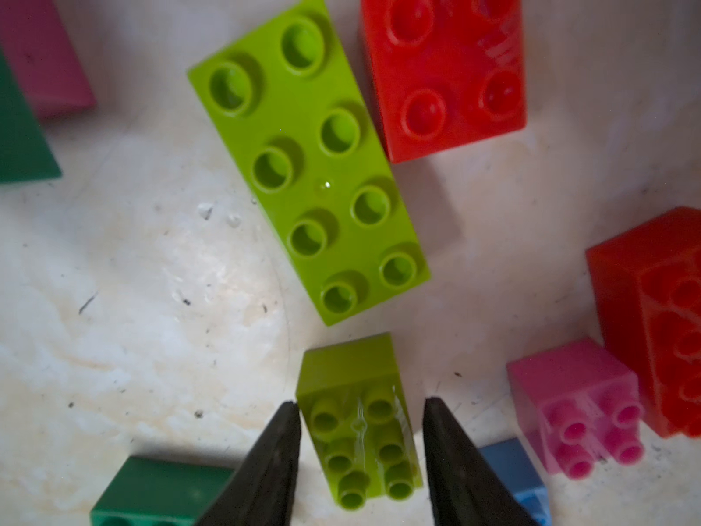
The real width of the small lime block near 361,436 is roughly 2.9cm.
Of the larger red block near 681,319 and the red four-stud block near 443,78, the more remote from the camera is the larger red block.
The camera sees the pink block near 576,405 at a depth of 9.2cm.
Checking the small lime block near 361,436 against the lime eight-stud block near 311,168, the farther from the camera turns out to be the small lime block.
